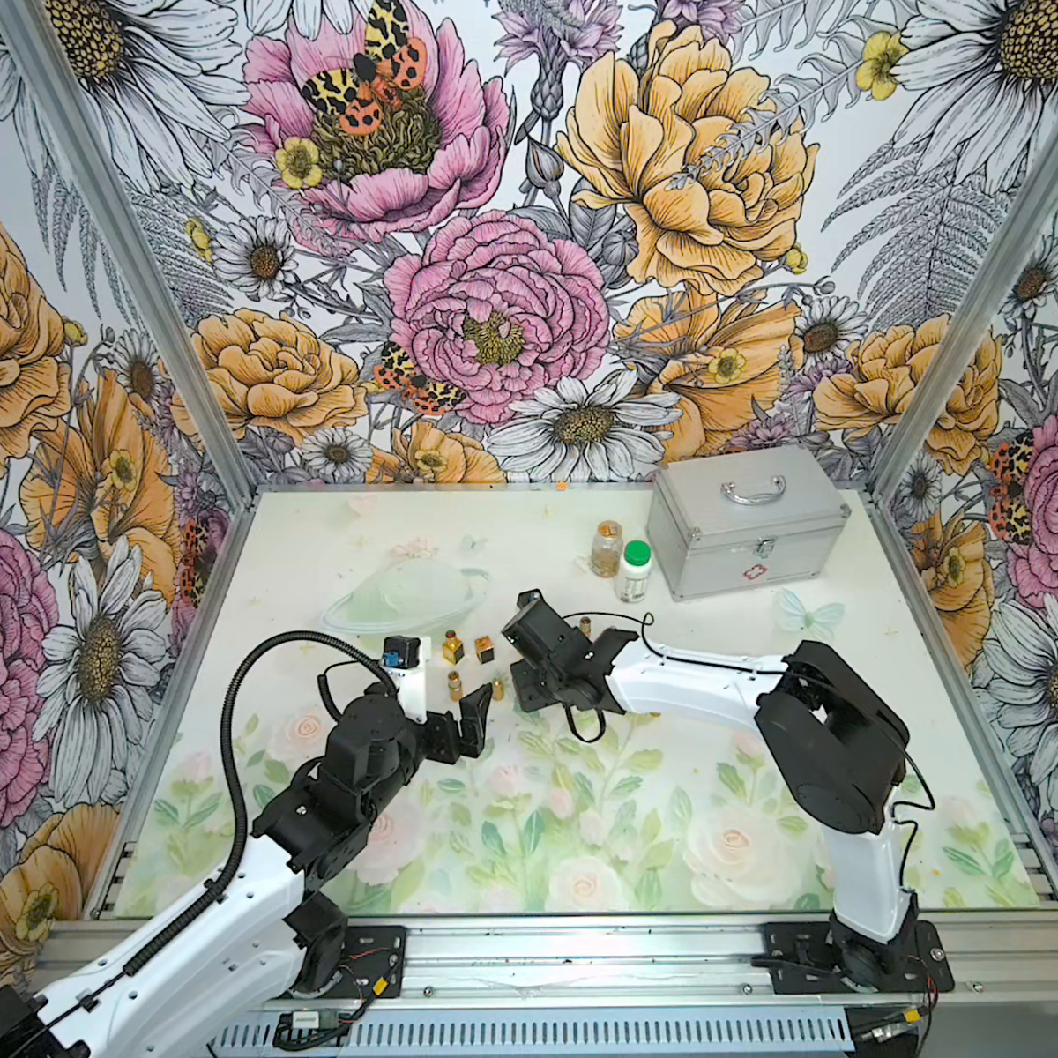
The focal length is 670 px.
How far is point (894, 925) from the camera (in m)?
0.632
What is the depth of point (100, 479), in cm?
86.7
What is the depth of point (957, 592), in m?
1.074
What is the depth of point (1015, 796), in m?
0.928
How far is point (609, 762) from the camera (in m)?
0.913
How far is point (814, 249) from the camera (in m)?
0.940
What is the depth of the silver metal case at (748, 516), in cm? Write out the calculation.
Actual span ≈ 21.7 cm
Edges: (738, 449), (758, 584)
Span in the image = √((758 - 738)² + (584 - 449)²) = 136 px
Depth = focal length × actual span / span in the image = 670 × 21.7 / 136 = 106.9 cm
